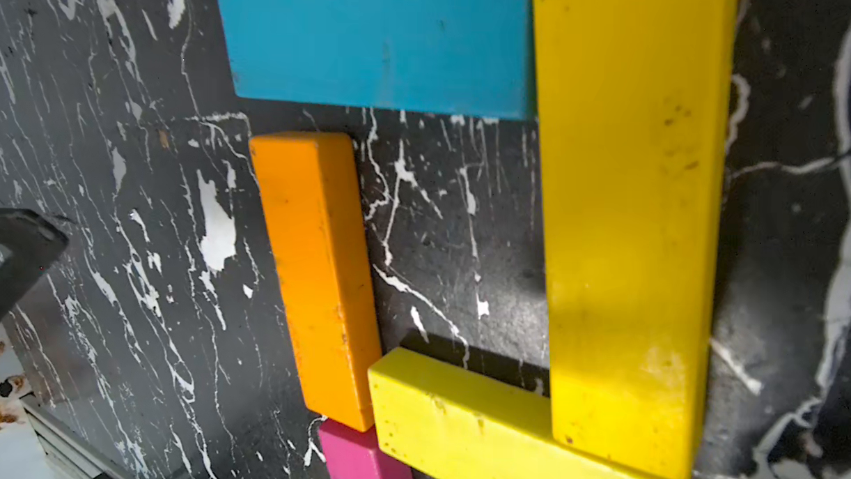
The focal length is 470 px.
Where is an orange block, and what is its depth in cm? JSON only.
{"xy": [303, 162], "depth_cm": 12.6}
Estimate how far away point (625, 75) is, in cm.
7.5
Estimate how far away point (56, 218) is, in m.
0.282
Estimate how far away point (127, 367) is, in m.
0.305
